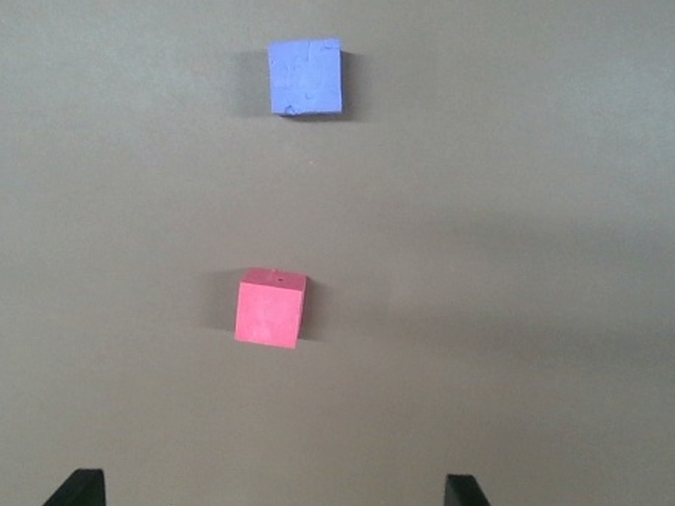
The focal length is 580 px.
Ranking the surface at x=386, y=328 and the surface at x=321, y=66 by distance from the camera, which comes out farther? Reply in plain English.
=> Between the surface at x=321, y=66 and the surface at x=386, y=328, the one that lies farther from the camera is the surface at x=386, y=328.
how far apart the surface at x=239, y=401 and the surface at x=668, y=175
(Unit: centimetres) Reply in plain English.
=> The 3D distance between the surface at x=239, y=401 and the surface at x=668, y=175 comes to 49.5 centimeters.
Estimate depth: the surface at x=356, y=272. (Unit: centimetres) Reply in plain English.
=> The surface at x=356, y=272 is at a depth of 59.6 centimeters.
Compute the norm of the vector from the surface at x=356, y=272 to the surface at x=321, y=66. (Unit: centimetres) Reply in plain English.
=> The real-world distance between the surface at x=356, y=272 and the surface at x=321, y=66 is approximately 20.6 centimeters.
Roughly how far is the surface at x=647, y=290 from the surface at x=386, y=328 in the actual scene (centimetres)? Reply in plain English.
=> The actual distance between the surface at x=647, y=290 and the surface at x=386, y=328 is close to 26.9 centimeters.
How much distance separates the camera from the surface at x=668, y=175 (centimetres)? Reply in plain English.
=> The z-distance from the camera to the surface at x=668, y=175 is 57.6 centimeters.
